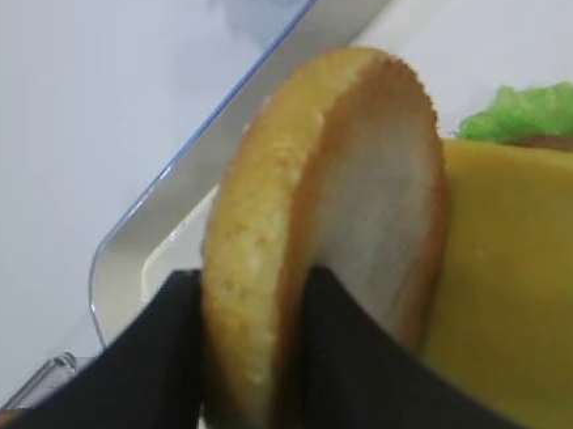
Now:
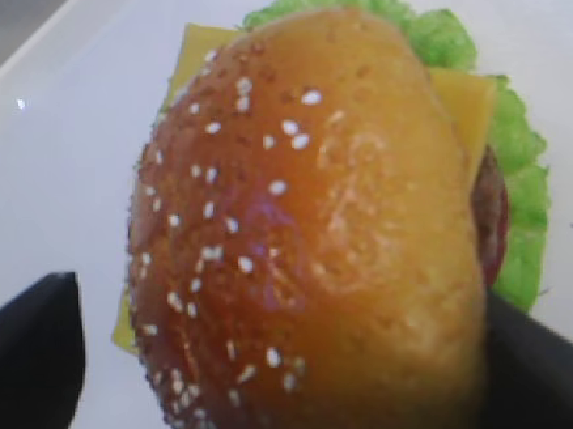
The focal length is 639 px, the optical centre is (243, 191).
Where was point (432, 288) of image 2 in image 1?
moved
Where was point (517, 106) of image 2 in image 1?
out of view
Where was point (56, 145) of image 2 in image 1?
hidden
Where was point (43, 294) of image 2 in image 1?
on the gripper
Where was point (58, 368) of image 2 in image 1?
on the gripper
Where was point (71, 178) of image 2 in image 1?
hidden
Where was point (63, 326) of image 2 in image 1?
on the gripper
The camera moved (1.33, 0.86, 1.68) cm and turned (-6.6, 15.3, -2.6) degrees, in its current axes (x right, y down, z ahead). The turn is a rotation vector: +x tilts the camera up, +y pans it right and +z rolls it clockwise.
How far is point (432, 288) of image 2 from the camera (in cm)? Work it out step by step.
In image 1: it moved, so can't triangulate
Depth by eye ≈ 8.3 cm
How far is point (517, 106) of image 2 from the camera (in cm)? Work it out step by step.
In image 1: out of view, so can't triangulate
Depth by eye ≈ 15.5 cm
